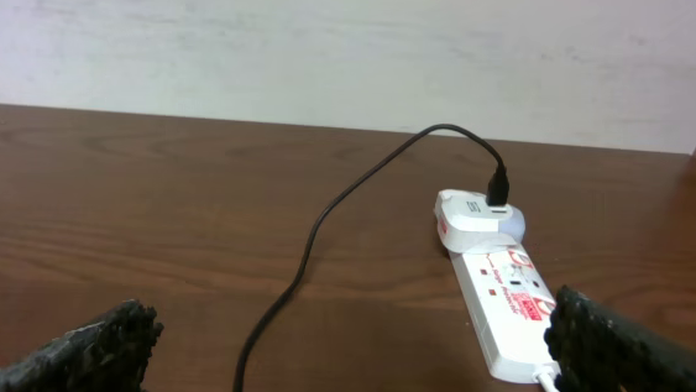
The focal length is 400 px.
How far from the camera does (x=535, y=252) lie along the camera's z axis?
390 millimetres

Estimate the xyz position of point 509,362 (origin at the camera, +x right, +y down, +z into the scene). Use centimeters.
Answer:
(10.5, 10.8, 26.2)

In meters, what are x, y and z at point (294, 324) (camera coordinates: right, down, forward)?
(-0.039, 0.095, 0.297)

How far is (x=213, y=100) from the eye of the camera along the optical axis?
1.944 feet

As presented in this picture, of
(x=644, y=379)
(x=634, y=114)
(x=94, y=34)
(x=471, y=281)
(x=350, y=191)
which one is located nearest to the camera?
(x=644, y=379)

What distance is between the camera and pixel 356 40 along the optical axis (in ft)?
1.806

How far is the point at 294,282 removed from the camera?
12.92 inches

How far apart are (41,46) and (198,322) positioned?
512 mm

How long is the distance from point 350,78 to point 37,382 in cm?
55.6

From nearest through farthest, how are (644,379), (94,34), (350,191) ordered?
(644,379) → (350,191) → (94,34)

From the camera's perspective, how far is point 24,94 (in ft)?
1.913

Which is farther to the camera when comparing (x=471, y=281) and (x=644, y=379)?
(x=471, y=281)

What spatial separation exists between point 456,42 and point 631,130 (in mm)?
317

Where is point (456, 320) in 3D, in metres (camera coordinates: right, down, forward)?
(0.083, 0.096, 0.311)

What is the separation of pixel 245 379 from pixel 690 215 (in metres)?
0.515

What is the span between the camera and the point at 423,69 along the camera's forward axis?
573 mm

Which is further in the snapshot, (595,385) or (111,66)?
(111,66)

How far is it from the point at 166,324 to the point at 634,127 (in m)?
0.693

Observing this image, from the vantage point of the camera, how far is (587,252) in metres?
0.395

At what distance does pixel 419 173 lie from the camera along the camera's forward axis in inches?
19.88

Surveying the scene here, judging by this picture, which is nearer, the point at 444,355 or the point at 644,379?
the point at 644,379

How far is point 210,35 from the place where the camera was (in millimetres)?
544

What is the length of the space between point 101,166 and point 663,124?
79.3cm
